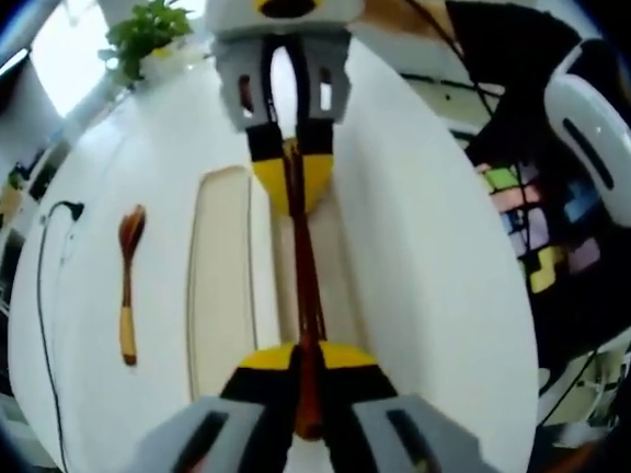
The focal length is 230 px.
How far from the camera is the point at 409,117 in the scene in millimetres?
253

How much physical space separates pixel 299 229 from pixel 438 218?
118 millimetres

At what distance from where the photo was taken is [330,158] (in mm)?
141

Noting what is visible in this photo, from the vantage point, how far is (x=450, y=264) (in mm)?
156

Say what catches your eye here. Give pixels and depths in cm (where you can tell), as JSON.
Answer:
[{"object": "potted plant", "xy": [149, 26]}, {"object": "cream cutlery case", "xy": [221, 289], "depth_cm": 16.1}, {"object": "spoon", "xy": [126, 278], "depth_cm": 16.7}]

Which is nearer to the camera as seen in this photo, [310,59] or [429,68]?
[310,59]

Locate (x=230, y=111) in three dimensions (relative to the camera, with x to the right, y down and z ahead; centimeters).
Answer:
(-5.0, -7.5, 11.5)

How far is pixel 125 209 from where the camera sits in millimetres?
220

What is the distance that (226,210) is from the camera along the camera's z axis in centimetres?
19.7

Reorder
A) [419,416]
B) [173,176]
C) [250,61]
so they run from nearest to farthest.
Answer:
[419,416] < [250,61] < [173,176]

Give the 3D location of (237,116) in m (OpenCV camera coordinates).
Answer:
(-0.046, -0.072, 0.118)

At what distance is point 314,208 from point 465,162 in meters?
0.181

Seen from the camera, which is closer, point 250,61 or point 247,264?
point 250,61

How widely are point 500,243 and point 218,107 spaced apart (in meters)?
0.419

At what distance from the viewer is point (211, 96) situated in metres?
0.342

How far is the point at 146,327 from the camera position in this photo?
14.6 cm

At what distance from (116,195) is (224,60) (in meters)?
0.281

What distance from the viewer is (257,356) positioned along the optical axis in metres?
0.084
